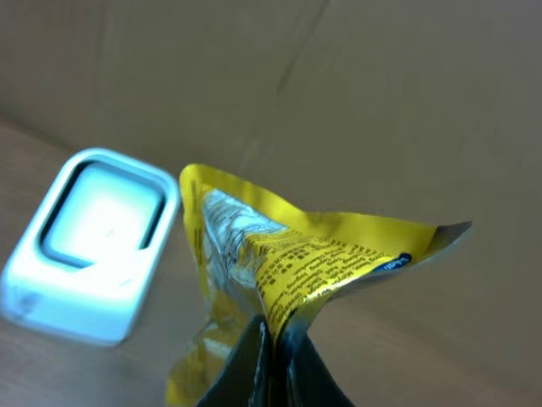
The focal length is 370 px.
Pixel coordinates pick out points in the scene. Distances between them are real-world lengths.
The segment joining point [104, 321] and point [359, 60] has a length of 0.272 m.
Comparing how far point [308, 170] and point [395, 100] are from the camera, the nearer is point [395, 100].
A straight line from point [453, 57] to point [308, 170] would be 0.143 m long.
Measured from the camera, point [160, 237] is 0.276 m away.
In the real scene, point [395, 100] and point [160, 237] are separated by 0.202 m, point to point.
